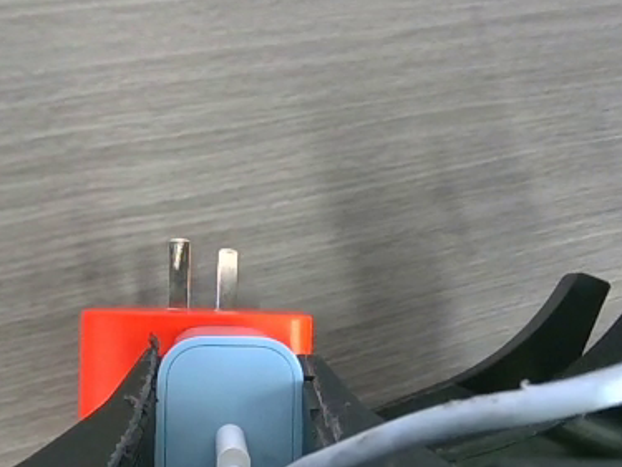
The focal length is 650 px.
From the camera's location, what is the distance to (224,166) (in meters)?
0.26

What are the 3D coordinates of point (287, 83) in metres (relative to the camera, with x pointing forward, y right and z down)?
(0.277, -0.010, -0.062)

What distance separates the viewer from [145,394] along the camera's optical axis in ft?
0.38

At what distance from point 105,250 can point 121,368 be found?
0.09m

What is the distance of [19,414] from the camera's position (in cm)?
21.5

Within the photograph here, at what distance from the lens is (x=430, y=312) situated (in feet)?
0.91

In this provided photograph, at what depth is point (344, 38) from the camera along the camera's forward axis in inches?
11.42

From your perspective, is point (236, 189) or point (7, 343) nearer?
point (7, 343)

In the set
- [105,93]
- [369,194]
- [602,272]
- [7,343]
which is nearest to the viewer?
[7,343]

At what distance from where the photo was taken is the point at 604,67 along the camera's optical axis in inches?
13.20

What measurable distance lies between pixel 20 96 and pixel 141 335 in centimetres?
13.0

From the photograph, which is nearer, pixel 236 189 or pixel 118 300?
pixel 118 300

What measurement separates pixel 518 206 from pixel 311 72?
110 millimetres

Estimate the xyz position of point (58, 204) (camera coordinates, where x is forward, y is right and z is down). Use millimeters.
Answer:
(235, -93, -11)

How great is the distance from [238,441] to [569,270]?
231mm

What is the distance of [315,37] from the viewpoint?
0.29 m

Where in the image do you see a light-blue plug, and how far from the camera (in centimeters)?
(229, 446), 11.2 centimeters

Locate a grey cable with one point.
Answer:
(516, 401)

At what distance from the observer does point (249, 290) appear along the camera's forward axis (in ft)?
0.83
